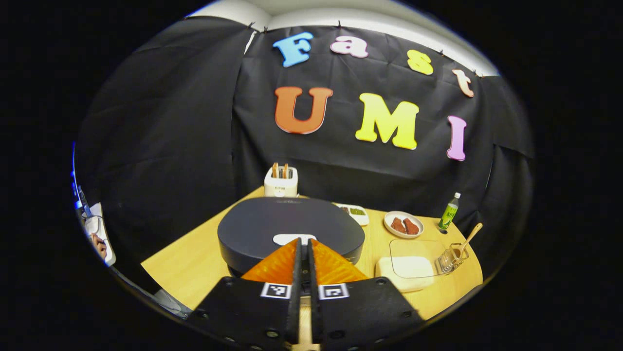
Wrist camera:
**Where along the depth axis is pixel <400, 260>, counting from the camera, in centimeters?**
Looks like 30.4 centimeters.

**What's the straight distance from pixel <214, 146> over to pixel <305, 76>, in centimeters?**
It's about 64.5 centimeters.

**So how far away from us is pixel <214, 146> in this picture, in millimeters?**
Pixel <214, 146> sits about 712 millimeters away.

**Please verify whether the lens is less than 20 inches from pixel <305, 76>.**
no

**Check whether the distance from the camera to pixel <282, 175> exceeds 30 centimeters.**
yes

